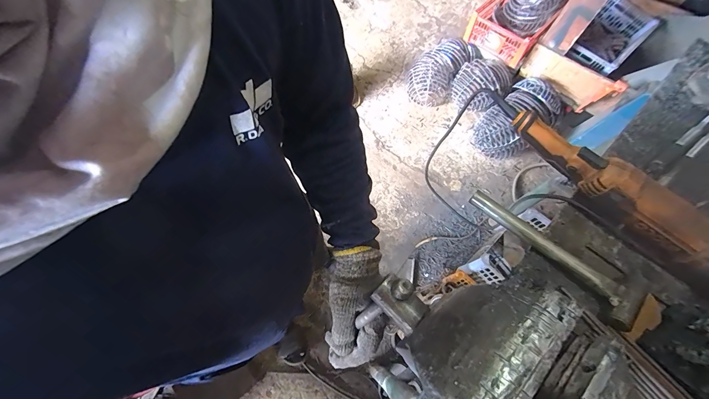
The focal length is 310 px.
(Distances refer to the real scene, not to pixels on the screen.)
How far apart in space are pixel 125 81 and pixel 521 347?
0.255 metres

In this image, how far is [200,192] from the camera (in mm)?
225

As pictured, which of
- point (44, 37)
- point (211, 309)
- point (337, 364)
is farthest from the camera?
point (337, 364)

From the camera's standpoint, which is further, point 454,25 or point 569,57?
point 454,25

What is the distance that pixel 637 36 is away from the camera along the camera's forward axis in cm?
147.9

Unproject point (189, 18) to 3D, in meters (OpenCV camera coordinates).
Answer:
(-0.080, -0.087, 0.148)

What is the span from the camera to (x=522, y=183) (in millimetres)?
1506

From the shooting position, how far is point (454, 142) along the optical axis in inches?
60.03

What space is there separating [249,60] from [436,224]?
4.186ft

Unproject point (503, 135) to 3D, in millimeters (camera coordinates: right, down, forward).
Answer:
(679, -294, 1395)

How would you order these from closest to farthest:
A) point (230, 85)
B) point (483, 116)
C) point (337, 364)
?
point (230, 85)
point (337, 364)
point (483, 116)

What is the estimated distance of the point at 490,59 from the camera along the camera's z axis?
156.6cm

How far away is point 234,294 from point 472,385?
20.1 centimetres

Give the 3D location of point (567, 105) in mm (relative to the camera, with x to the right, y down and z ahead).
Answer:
(1057, -468, 1517)

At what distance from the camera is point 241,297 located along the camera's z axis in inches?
10.98

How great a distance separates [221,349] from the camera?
282 millimetres

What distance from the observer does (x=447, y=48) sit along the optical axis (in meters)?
1.630

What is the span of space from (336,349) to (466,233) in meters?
1.092

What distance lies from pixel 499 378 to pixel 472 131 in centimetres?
150.5

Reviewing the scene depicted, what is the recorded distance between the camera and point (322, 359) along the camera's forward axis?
1.154 meters

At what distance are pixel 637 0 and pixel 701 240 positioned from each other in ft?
7.024

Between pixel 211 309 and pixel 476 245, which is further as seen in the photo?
pixel 476 245

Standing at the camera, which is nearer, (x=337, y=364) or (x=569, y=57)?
(x=337, y=364)
